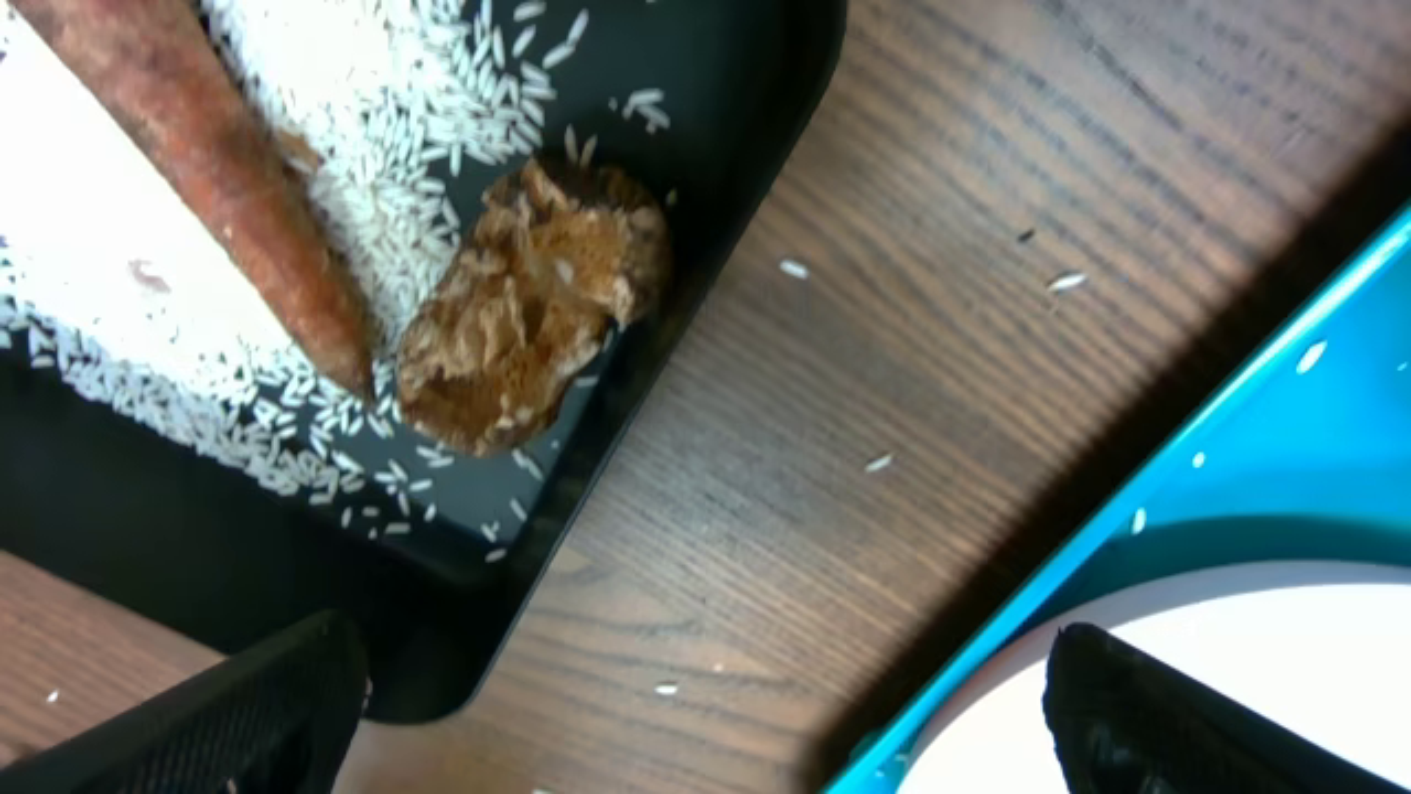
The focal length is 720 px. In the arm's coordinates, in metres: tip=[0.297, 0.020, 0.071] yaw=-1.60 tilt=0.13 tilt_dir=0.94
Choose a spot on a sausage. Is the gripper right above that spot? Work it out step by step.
Sausage: at (128, 43)
Going straight down, the gripper lands at: (739, 418)
Error right in the picture ≈ -0.107 m
Error up in the picture ≈ 0.078 m
Picture right, in the arm's axes = (cos(yaw), sin(yaw)) = (cos(-1.60), sin(-1.60)) = (-0.029, -1.000)
Picture up, in the arm's axes = (-sin(yaw), cos(yaw)) = (1.000, -0.029)
Move = error right × picture right + error up × picture up = -0.107 × (-0.029, -1.000) + 0.078 × (1.000, -0.029) = (0.081, 0.105) m
New position = tip + move = (0.297, 0.020) + (0.081, 0.105) = (0.378, 0.125) m
Distance to move = √(0.081² + 0.105²) = 0.133 m
Lined up (within 0.02 m)? 0.133 ≥ 0.02, so no
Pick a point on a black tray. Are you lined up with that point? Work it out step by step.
Black tray: at (144, 521)
Going straight down, the gripper lands at: (739, 418)
Error right in the picture ≈ -0.140 m
Error up in the picture ≈ -0.025 m
Picture right, in the arm's axes = (cos(yaw), sin(yaw)) = (cos(-1.60), sin(-1.60)) = (-0.029, -1.000)
Picture up, in the arm's axes = (-sin(yaw), cos(yaw)) = (1.000, -0.029)
Move = error right × picture right + error up × picture up = -0.140 × (-0.029, -1.000) + (-0.025) × (1.000, -0.029) = (-0.021, 0.141) m
New position = tip + move = (0.297, 0.020) + (-0.021, 0.141) = (0.276, 0.161) m
Distance to move = √((-0.021)² + 0.141²) = 0.143 m
Lined up (within 0.02 m)? 0.143 ≥ 0.02, so no
